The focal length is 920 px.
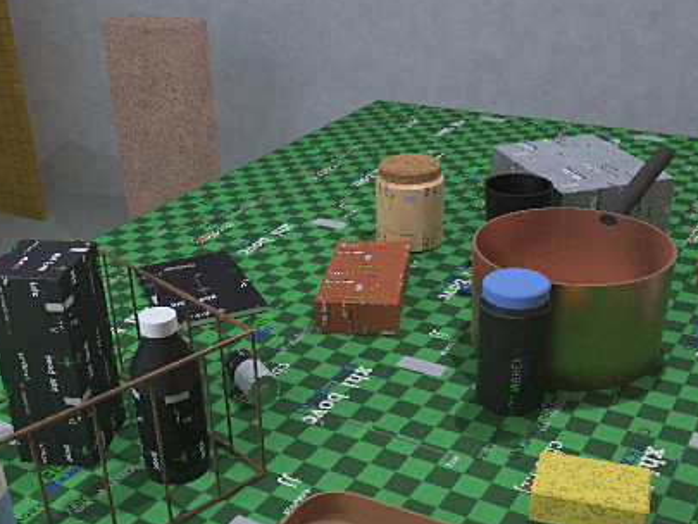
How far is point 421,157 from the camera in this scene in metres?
1.218

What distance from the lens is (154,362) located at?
2.418ft

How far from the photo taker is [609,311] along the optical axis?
0.860 m

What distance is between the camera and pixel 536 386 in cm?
84.7

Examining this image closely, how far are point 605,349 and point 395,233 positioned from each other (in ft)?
1.269

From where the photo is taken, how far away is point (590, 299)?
0.853m

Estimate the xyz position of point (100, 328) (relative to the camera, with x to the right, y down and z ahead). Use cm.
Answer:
(-21.9, 5.9, 80.9)

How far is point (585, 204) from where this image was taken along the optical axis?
1136 mm

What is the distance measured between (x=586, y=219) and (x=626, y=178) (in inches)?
6.71

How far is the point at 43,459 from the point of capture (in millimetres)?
808

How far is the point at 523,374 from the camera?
0.835 metres

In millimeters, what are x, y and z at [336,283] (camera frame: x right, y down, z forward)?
(-13, 25, 1046)

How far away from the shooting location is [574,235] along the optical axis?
103.5 cm

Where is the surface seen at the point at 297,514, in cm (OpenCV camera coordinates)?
(-4.0, 19.8, 71.2)
